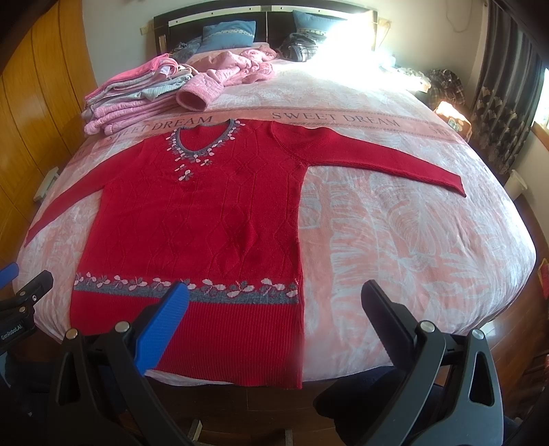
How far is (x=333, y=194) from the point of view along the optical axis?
0.356 metres

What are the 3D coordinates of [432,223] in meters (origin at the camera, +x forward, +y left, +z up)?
(0.319, -0.300, 0.003)

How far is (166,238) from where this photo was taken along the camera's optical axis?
11.79 inches

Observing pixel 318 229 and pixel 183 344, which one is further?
pixel 318 229

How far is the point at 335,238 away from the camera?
0.305 m

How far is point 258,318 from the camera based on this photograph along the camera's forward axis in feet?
0.760

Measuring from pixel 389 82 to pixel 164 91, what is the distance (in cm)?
117.9

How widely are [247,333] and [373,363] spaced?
16.6 centimetres

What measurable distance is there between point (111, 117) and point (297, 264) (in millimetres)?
761

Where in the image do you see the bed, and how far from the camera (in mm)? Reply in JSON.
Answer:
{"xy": [411, 240], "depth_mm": 301}

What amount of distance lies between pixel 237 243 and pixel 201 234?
6.0 centimetres

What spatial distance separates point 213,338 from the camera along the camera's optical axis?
216 millimetres

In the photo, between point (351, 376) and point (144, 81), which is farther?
point (144, 81)

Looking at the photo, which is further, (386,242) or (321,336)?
(386,242)

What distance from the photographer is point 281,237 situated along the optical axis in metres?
0.304

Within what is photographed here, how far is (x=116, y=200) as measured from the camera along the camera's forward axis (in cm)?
34.6

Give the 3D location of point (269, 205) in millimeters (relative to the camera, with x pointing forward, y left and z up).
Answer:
(336, 9, 31)

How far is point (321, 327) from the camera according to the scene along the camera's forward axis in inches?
8.93
